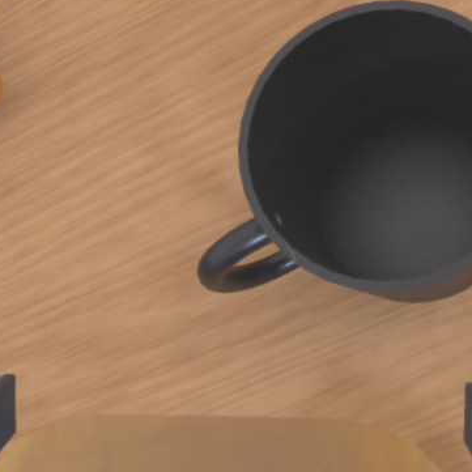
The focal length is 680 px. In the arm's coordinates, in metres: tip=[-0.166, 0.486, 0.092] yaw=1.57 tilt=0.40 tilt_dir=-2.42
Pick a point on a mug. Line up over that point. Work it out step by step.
Mug: at (383, 156)
Going straight down, the gripper lands at: (350, 366)
Gap right in the picture ≈ 0.016 m
Gap up in the picture ≈ 0.089 m
Picture right, in the arm's axes = (cos(yaw), sin(yaw)) = (cos(1.57), sin(1.57)) = (0.001, 1.000)
Picture up, in the arm's axes = (-sin(yaw), cos(yaw)) = (-1.000, 0.001)
Move = gap right × picture right + gap up × picture up = 0.016 × (0.001, 1.000) + 0.089 × (-1.000, 0.001) = (-0.089, 0.016) m
Goal = tip + move = (-0.166, 0.486) + (-0.089, 0.016) = (-0.255, 0.502) m
Length of the move = √((-0.089)² + 0.016²) = 0.090 m
Already lined up (within 0.02 m)? 0.090 ≥ 0.02, so no
